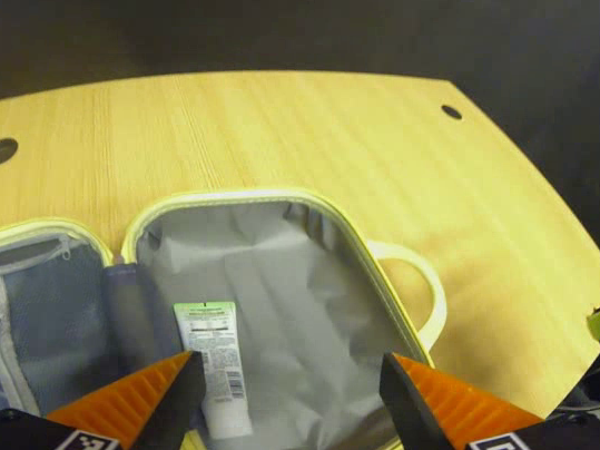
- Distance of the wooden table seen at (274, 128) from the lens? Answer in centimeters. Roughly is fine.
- 55 centimeters
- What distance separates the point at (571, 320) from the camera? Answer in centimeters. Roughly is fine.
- 46 centimeters
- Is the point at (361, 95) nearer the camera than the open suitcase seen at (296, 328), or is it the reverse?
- the open suitcase seen at (296, 328)
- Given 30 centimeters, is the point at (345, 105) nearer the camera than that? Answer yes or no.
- no
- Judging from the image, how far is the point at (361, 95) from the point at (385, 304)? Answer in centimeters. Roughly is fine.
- 54 centimeters
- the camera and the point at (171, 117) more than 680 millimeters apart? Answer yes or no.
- no
